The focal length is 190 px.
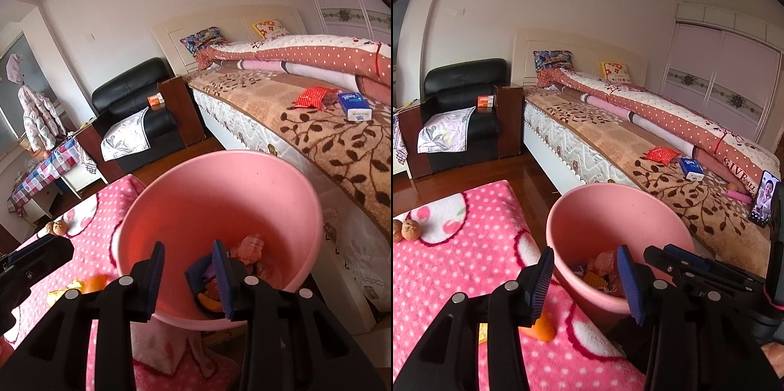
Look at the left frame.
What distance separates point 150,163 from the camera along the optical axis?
4.690 feet

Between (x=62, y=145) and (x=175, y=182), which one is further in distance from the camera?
(x=62, y=145)

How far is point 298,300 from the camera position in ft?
0.198

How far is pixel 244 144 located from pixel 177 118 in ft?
2.458

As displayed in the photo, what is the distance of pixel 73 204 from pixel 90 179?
372 mm

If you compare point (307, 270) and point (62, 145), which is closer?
point (307, 270)

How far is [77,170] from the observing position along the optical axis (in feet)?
4.539

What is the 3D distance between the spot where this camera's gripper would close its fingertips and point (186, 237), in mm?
187

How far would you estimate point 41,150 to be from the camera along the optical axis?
1.318m

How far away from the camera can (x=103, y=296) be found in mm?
63

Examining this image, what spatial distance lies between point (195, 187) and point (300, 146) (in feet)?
0.671

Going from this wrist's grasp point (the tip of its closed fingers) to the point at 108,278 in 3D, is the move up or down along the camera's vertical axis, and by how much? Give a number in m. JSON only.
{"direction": "down", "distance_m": 0.069}

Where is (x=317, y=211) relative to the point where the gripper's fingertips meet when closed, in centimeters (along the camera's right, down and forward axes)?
(11.2, -2.5, 0.8)

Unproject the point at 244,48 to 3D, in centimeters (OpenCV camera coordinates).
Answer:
(25.6, -73.6, 69.1)

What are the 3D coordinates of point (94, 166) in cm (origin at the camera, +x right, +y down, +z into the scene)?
(-82.0, -23.4, 133.2)

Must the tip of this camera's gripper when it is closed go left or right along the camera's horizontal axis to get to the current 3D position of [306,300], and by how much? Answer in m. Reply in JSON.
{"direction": "right", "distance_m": 0.052}

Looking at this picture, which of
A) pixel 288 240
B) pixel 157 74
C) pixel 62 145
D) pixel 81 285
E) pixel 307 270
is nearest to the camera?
pixel 307 270

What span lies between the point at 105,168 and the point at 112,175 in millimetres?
90

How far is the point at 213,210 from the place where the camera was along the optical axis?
31.1cm

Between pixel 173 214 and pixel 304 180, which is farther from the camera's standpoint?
pixel 173 214

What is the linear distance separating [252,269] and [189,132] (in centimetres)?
120.0

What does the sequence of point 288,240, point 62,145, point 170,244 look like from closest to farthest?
point 288,240, point 170,244, point 62,145

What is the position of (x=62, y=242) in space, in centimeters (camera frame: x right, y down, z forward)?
(-8.7, 3.1, 9.5)

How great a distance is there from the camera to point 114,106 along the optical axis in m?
1.502

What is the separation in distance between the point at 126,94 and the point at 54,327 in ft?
6.093

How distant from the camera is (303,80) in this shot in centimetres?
40.1

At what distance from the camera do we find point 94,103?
1.491m
